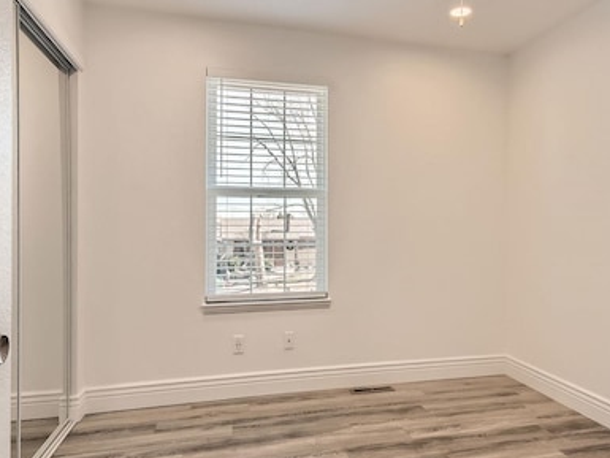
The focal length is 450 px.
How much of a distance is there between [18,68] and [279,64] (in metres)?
1.53

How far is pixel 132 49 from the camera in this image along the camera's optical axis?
9.58 ft

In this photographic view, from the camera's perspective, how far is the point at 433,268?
3.26 m

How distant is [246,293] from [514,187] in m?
2.14

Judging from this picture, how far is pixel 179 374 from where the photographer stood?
2.97 metres

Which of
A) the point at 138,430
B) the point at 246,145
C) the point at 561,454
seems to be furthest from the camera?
the point at 246,145

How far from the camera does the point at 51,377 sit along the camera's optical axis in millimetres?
2437

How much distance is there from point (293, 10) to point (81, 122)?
1.45 m

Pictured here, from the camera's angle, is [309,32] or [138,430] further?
[309,32]

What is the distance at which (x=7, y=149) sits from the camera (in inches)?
47.1

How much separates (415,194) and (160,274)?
184cm

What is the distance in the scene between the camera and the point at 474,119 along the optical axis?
3335 millimetres

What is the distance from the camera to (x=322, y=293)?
315 centimetres

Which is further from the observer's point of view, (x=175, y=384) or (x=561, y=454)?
(x=175, y=384)

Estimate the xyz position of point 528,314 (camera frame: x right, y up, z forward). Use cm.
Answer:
(165, -63, 311)

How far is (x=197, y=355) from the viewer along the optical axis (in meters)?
2.98

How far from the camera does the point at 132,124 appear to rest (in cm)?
292

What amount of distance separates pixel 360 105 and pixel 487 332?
197 centimetres

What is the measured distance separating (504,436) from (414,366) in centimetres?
94

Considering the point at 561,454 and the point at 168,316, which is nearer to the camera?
the point at 561,454

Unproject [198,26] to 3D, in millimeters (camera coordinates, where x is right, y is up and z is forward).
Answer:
(-664, 1303, 2999)

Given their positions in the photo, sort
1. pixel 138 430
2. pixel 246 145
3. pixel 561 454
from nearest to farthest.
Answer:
pixel 561 454 → pixel 138 430 → pixel 246 145

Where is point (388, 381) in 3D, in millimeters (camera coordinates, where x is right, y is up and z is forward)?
(625, -1113, 3187)
